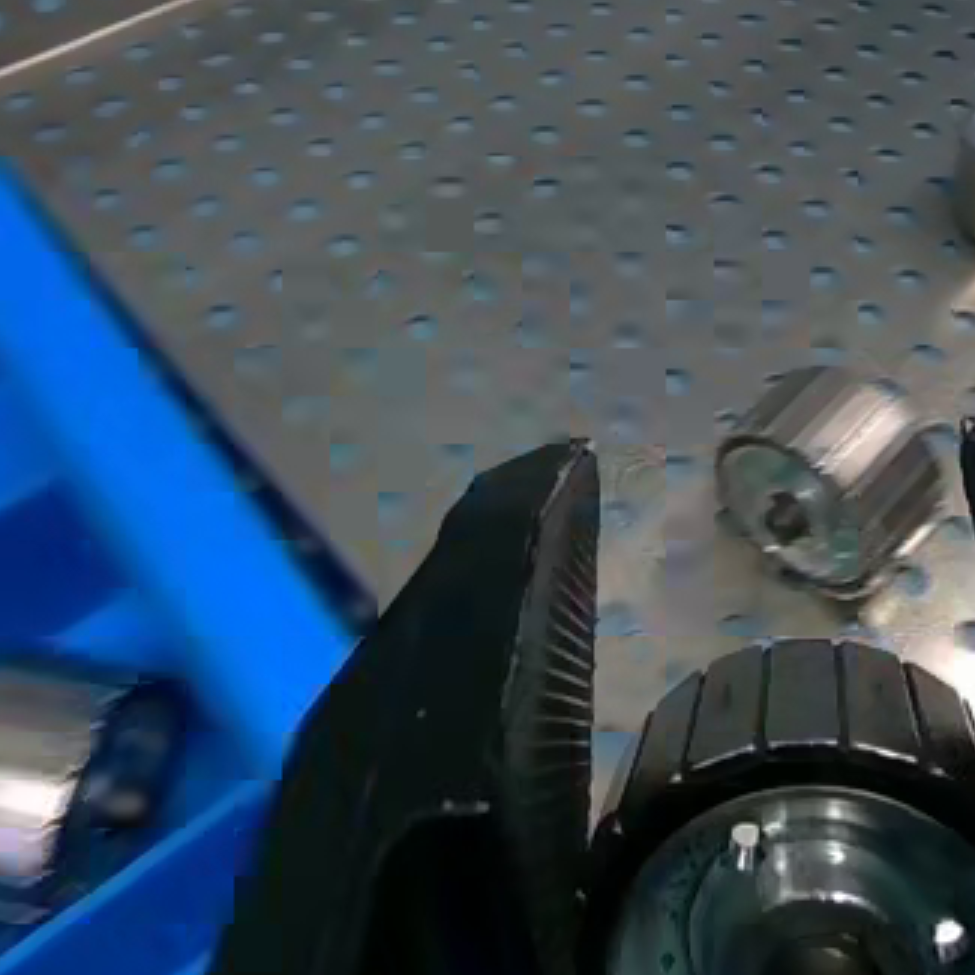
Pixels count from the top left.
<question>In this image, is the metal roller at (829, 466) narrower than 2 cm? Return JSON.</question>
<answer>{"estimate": false}</answer>
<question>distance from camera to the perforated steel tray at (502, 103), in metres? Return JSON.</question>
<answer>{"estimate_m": 0.306}</answer>
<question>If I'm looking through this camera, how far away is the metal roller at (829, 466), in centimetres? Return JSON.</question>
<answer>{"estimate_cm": 19.7}</answer>
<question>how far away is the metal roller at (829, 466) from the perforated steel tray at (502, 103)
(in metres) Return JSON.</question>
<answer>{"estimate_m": 0.153}</answer>
